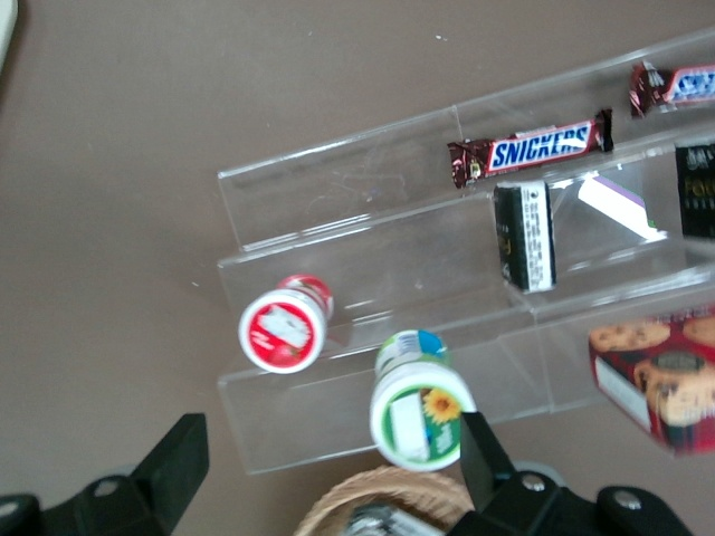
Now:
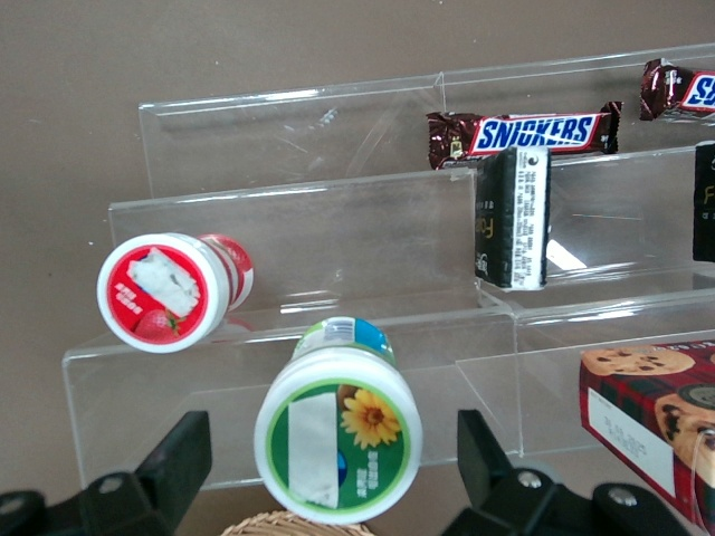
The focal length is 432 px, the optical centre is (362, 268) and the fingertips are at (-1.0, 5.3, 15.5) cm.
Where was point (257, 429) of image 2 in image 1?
[373, 419]
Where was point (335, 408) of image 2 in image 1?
[418, 403]
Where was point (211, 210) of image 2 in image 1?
[293, 256]
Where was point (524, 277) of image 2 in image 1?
[538, 282]
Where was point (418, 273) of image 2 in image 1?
[458, 279]
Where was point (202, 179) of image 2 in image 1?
[275, 223]
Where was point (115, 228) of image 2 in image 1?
[225, 279]
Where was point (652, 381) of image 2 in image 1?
[635, 354]
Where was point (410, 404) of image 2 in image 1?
[465, 392]
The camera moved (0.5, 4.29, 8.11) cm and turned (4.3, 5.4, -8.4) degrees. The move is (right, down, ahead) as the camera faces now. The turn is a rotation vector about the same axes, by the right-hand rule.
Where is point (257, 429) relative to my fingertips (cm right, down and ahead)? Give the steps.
Match in image 1: (373, 419)
Lens distortion: small
Corrected for the turn = (373, 419) rotated by (-4.3, -5.4, 8.4) degrees = (307, 454)
Shift in x = 307 - 257 = 50 px
Pixels from centre = 307 - 362 = -55 px
Depth = (focal length * move right - pixels from centre * move ahead) / shift = (432 * 0.5 - (-55) * 8.11) / 50 = (216 - (-446.05)) / 50 = 662.05 / 50 = 13.2 cm
Right of the camera = (x - centre x) * depth / focal length = (257 - 362) * 13.2 / 432 = -3.2 cm
Down from the camera = (y - centre y) * depth / focal length = (429 - 268) * 13.2 / 432 = 4.9 cm
From the fingertips = (right, down, depth) - fingertips = (-3.2, 4.9, 13.2) - (-1.0, 5.3, 15.5) = (-2.2, -0.4, -2.3) cm
Between the fingers? maybe
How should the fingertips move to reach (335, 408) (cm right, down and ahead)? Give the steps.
Match in image 1: (418, 403)
Lens distortion: small
Corrected for the turn = (418, 403) rotated by (-4.3, -5.4, 8.4) degrees = (355, 442)
Shift in y = 442 - 408 = 34 px
Pixels from centre = 442 - 268 = 174 px
Depth = (focal length * move down - pixels from centre * move ahead) / shift = (432 * 4.29 - 174 * 8.11) / 34 = (1853.28 - 1411.14) / 34 = 442.14 / 34 = 13.0 cm
Right of the camera = (x - centre x) * depth / focal length = (335 - 362) * 13.0 / 432 = -0.8 cm
Down from the camera = (y - centre y) * depth / focal length = (408 - 268) * 13.0 / 432 = 4.2 cm
From the fingertips = (right, down, depth) - fingertips = (-0.8, 4.2, 13.0) - (-1.0, 5.3, 15.5) = (0.2, -1.1, -2.5) cm
Between the fingers? maybe
